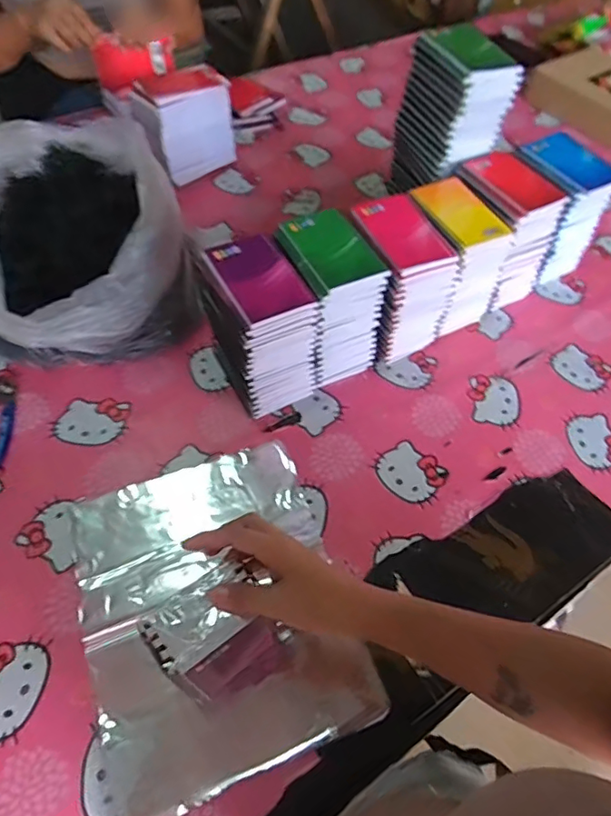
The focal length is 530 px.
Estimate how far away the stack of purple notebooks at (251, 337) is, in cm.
65.4
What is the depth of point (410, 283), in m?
0.672
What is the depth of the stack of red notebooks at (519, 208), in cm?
79.8
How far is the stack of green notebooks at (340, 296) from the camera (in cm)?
69.0
